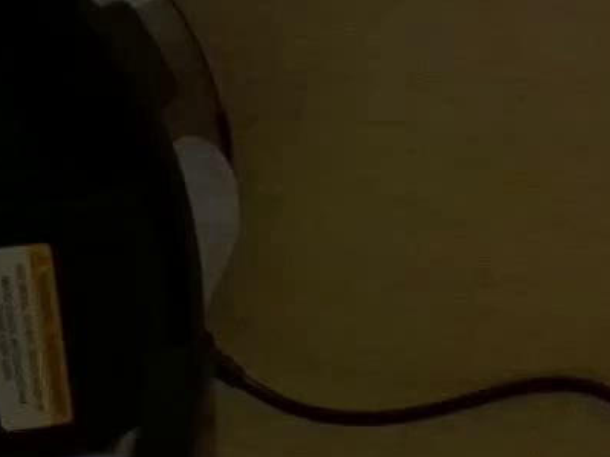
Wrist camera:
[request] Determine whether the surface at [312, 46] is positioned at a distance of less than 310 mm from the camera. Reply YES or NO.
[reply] NO
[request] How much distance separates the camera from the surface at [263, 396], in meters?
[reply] 0.590 m or so.
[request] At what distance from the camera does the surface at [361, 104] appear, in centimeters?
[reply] Somewhere near 54.4 cm.
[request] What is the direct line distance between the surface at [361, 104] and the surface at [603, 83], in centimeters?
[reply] It comes to 11.4 cm.
